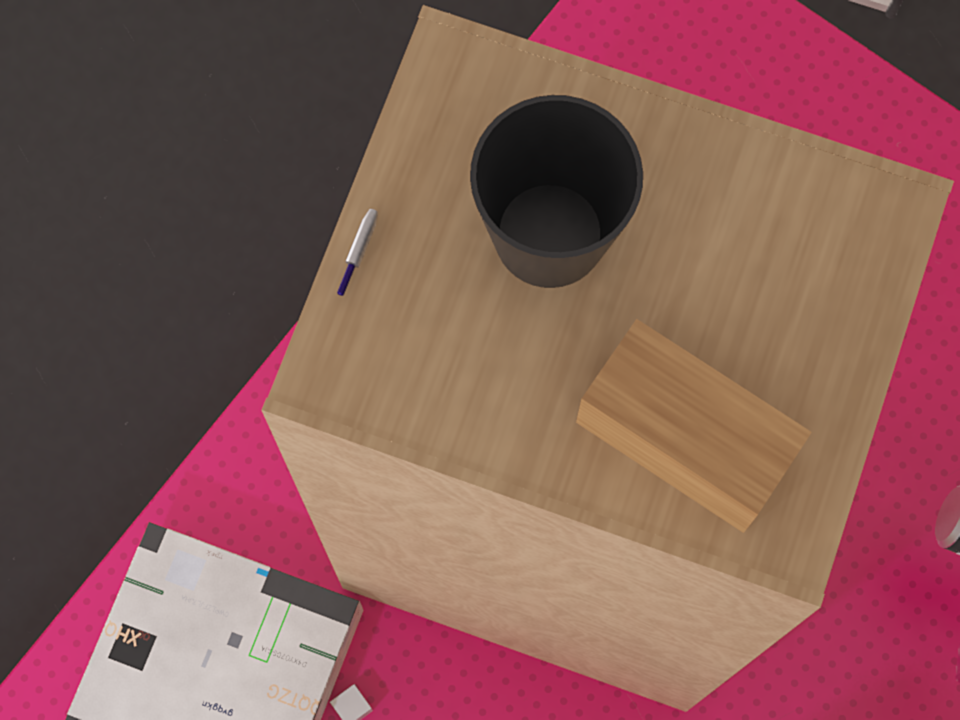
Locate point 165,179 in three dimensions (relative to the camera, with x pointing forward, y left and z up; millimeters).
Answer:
(2435, 396, 227)

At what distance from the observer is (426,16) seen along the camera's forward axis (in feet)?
3.500

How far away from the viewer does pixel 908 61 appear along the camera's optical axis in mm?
2479

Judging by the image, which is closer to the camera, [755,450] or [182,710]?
[755,450]

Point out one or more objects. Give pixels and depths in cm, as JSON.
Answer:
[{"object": "plug", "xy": [358, 248], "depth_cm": 102.4}, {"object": "block", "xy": [691, 425], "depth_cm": 95.4}]

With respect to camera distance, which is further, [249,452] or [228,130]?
[228,130]

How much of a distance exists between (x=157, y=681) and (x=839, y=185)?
2.521ft

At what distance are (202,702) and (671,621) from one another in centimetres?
50.7

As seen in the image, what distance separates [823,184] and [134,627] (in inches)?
30.12

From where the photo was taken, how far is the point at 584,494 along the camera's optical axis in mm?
998

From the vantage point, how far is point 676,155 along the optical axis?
41.20 inches

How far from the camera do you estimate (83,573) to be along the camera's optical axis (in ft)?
7.565

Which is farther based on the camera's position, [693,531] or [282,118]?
[282,118]

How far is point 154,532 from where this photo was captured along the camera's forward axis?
5.198 feet

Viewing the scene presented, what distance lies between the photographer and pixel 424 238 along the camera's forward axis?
1.034 metres

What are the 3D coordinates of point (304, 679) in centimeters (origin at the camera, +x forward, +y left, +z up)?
(155.4, 14.1, -25.7)

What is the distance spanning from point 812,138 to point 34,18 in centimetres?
165.9

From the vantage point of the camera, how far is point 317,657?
1.558m
